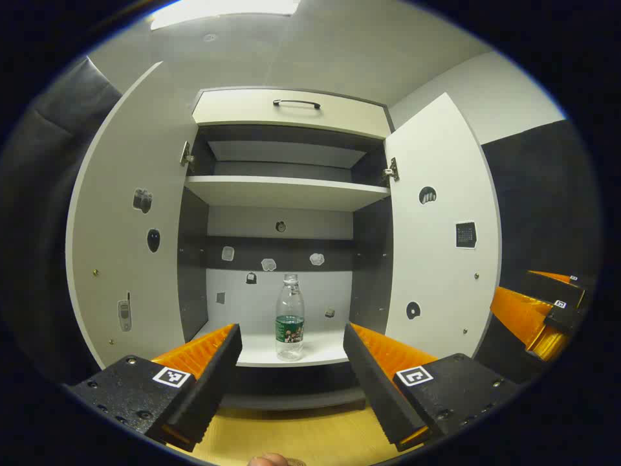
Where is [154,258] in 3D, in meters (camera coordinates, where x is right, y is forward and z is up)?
(-0.240, 0.251, -0.045)

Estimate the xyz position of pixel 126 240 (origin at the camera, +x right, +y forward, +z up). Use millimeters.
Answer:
(-225, 180, -9)

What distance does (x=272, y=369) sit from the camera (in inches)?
20.32

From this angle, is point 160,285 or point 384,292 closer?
point 160,285

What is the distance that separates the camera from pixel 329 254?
651 millimetres

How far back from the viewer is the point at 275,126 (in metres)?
0.415

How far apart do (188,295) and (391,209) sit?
1.768 ft

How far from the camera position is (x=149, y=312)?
215 mm

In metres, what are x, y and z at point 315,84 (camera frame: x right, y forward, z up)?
(0.076, 1.266, 1.362)

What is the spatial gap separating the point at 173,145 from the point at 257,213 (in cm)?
37.4

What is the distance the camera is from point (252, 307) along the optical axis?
1.916 ft

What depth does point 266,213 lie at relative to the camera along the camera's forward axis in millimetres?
633

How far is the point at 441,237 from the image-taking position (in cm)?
29.1

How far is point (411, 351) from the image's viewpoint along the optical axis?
0.096 m

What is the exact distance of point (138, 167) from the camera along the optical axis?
190 millimetres

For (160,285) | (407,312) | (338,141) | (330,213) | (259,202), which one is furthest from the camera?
(330,213)

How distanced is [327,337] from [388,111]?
730mm

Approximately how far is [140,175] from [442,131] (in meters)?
0.480

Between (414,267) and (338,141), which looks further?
(338,141)

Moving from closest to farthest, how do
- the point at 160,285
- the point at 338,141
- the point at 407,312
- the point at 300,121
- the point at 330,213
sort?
1. the point at 160,285
2. the point at 407,312
3. the point at 300,121
4. the point at 338,141
5. the point at 330,213

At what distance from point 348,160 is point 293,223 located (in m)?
0.291

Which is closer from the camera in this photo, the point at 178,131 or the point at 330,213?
the point at 178,131

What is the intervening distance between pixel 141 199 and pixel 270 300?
49.5 centimetres
